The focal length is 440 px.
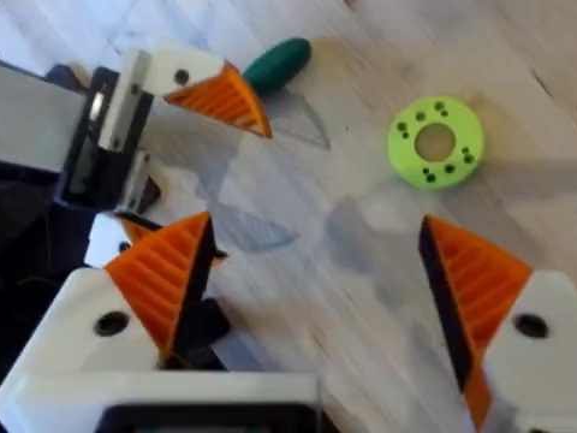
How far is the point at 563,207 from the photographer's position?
400 mm

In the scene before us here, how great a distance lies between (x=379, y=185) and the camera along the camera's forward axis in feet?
1.464

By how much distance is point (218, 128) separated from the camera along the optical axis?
1.606ft

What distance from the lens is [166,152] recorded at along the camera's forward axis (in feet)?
1.679

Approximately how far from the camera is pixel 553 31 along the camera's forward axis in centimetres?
38.4

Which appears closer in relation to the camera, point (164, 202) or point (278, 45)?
point (278, 45)

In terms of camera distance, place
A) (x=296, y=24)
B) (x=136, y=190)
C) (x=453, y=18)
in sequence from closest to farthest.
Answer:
(x=136, y=190) → (x=453, y=18) → (x=296, y=24)

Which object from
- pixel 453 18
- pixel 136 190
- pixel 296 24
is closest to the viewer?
pixel 136 190

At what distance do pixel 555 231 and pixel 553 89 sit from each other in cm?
13.2

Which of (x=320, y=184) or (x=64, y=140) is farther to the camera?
(x=320, y=184)

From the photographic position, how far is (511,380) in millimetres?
121

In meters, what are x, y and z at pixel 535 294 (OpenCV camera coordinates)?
(0.086, 0.027, 0.149)

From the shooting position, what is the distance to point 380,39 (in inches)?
16.85

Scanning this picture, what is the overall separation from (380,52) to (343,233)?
0.187 meters

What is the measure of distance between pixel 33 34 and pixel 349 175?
1.386 feet

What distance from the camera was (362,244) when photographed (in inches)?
18.07

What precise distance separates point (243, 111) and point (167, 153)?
0.235 metres

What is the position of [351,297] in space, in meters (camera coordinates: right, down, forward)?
(0.068, 0.087, 0.470)

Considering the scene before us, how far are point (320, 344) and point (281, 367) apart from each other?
0.055 meters

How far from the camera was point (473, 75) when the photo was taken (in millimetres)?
408

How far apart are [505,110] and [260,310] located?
1.081 ft

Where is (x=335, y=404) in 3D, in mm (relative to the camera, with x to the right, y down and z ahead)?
(53, 210, 491)

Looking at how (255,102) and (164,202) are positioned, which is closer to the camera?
(255,102)
